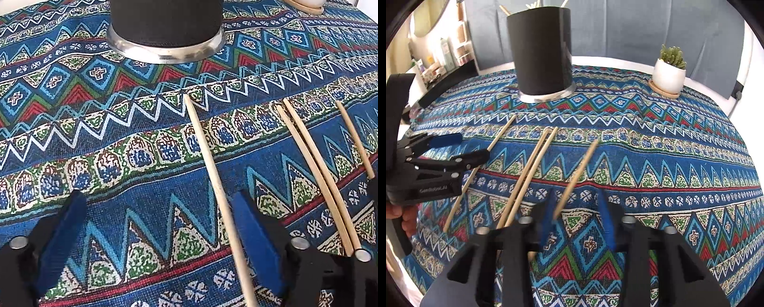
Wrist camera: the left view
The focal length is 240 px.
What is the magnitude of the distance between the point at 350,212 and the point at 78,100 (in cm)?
20.4

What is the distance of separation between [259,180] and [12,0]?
505 mm

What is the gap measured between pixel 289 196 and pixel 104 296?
0.113 metres

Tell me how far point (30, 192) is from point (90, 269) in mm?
58

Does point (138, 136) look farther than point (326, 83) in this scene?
No

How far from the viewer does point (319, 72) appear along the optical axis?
0.205 metres

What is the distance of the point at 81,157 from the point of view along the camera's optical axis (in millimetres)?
134

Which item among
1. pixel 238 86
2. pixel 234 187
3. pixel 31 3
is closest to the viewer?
pixel 234 187

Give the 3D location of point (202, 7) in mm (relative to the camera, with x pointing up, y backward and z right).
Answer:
(113, -165, 14)

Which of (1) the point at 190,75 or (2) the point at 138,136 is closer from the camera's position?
(2) the point at 138,136

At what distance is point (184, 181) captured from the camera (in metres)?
0.134

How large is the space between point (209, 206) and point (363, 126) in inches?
6.29

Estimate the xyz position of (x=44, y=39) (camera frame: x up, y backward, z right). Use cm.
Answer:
(12.1, -20.4, -15.2)

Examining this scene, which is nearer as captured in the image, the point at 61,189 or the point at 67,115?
the point at 61,189

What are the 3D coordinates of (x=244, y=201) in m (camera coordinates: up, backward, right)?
(-0.021, -0.103, 0.025)

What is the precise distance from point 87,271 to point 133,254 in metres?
0.025

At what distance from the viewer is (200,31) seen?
0.599 ft

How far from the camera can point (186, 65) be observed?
7.51 inches

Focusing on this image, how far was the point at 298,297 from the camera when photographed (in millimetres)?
54

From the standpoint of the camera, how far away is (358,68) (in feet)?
0.749

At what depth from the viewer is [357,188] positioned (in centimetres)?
14.1

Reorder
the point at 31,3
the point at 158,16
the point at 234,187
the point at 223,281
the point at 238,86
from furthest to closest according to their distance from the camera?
the point at 31,3 > the point at 238,86 > the point at 158,16 > the point at 234,187 > the point at 223,281

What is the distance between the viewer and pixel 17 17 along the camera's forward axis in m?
0.233
